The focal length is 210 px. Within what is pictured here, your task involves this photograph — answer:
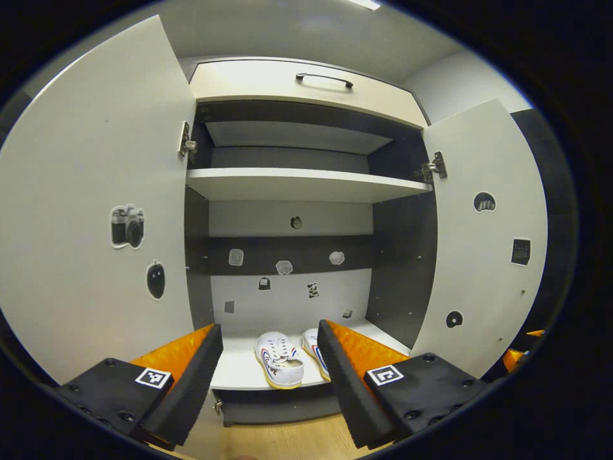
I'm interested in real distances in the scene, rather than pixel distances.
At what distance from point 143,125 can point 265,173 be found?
0.209 m

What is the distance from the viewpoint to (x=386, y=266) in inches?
22.26

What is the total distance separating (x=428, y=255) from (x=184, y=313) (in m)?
0.493

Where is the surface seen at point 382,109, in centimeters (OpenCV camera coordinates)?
(17.7, -28.7, 34.6)

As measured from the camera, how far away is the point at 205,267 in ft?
1.483

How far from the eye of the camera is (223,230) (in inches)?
19.97

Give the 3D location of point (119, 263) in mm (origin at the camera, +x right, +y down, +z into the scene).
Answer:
(-142, 30, 106)

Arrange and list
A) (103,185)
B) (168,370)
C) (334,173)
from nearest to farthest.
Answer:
(168,370) → (103,185) → (334,173)

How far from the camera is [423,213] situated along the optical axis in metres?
0.429

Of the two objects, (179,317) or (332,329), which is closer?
(332,329)

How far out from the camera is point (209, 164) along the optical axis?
46.4cm

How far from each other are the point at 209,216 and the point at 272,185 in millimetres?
232

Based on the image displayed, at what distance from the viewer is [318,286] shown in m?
0.587

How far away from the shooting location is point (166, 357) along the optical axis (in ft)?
0.235

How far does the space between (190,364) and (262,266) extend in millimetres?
467

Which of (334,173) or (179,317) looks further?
(334,173)

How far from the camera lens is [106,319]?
0.248 ft

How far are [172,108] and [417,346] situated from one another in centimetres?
69.9

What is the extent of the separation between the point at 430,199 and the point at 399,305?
1.035 feet

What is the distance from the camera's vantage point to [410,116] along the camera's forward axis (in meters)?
0.375

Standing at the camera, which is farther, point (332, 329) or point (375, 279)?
point (375, 279)

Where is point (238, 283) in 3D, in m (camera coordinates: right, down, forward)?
(-0.183, 0.168, 0.521)

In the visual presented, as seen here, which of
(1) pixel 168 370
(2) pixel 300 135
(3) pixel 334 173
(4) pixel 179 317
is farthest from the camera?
(2) pixel 300 135
